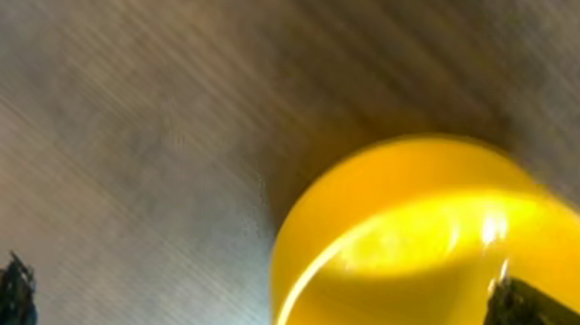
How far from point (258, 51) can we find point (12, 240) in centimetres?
7.4

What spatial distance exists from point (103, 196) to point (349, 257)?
6.0 cm

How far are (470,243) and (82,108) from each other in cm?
9.5

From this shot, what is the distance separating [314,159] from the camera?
129mm

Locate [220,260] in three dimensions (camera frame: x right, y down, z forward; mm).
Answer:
(-17, 24, 136)

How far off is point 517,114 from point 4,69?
0.385 feet

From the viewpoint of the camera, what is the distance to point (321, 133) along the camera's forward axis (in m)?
0.127

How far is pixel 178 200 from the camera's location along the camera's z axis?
0.425ft

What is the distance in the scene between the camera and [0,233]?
0.128 metres

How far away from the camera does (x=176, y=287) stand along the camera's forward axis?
0.137 meters

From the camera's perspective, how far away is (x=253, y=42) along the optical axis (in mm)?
118

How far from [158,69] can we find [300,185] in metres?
0.043

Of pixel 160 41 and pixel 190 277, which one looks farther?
pixel 190 277

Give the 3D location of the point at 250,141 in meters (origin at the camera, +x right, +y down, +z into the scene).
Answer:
(-0.009, -0.005, 0.126)

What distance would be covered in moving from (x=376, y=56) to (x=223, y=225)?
2.12 inches

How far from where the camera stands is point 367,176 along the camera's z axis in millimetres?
107

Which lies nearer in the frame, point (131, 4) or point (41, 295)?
point (131, 4)

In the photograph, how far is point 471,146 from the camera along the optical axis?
121mm

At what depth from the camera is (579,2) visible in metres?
0.122

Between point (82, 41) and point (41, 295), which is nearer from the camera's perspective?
point (82, 41)

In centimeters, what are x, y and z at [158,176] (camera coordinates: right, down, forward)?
(-3.1, 0.3, 12.7)
